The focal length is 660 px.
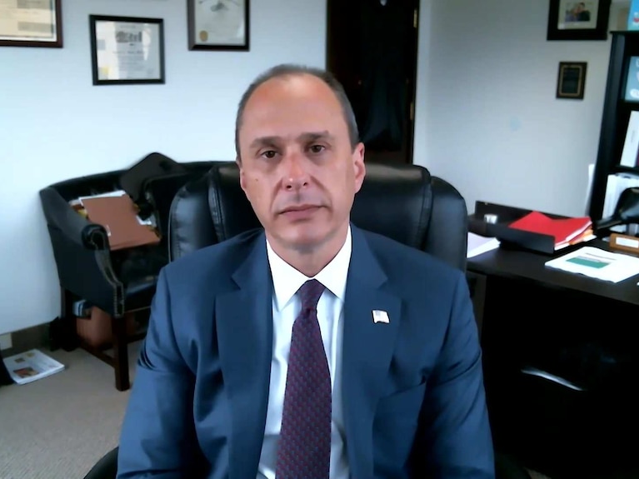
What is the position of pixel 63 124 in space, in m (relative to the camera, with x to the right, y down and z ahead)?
(-1.25, -0.56, 3.19)

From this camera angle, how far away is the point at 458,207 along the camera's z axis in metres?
1.44

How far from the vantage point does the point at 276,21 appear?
4046mm

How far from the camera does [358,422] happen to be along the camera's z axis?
1.14 m

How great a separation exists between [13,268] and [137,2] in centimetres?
148

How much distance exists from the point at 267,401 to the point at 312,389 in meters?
0.08

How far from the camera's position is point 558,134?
4382mm

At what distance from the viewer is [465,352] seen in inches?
48.5

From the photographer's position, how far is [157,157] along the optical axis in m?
3.47

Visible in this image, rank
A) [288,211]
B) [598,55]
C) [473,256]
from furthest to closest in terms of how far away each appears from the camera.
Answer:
1. [598,55]
2. [473,256]
3. [288,211]

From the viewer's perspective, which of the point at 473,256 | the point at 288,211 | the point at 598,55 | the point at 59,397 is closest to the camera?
the point at 288,211

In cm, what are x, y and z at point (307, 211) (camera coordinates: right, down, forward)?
(-2, -5, 113)

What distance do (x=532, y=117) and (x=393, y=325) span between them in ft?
12.1

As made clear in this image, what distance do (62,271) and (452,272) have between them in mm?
2394

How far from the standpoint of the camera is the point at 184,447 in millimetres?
1218

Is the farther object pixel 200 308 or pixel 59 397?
pixel 59 397

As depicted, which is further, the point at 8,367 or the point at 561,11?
the point at 561,11

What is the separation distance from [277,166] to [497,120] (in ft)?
12.7

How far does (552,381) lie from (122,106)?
8.12ft

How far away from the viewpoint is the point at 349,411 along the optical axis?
3.75 ft

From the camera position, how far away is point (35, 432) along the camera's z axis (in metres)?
2.57

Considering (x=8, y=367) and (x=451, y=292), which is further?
(x=8, y=367)

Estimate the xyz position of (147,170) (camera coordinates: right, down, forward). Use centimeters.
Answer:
(-89, -36, 339)
